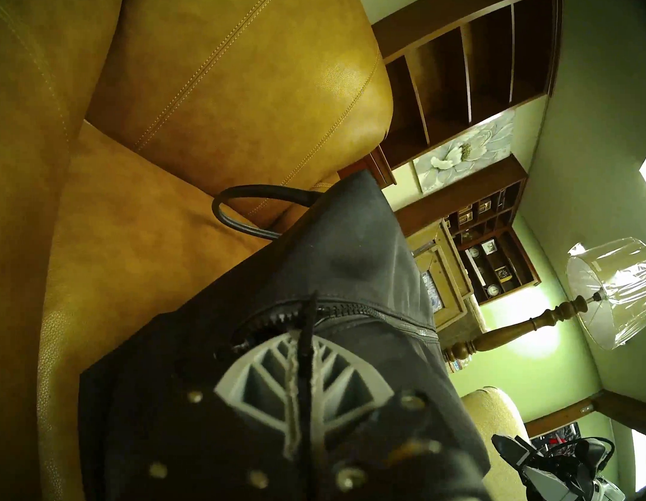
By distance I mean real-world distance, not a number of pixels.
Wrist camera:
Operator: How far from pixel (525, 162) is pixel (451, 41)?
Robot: Close to 2.59 m.
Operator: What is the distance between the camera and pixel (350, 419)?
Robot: About 0.07 m.
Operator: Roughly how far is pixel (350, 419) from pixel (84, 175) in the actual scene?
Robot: I get 0.37 m.
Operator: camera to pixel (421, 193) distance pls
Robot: It's 3.38 m away.
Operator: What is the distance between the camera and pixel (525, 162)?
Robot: 3.40 m.
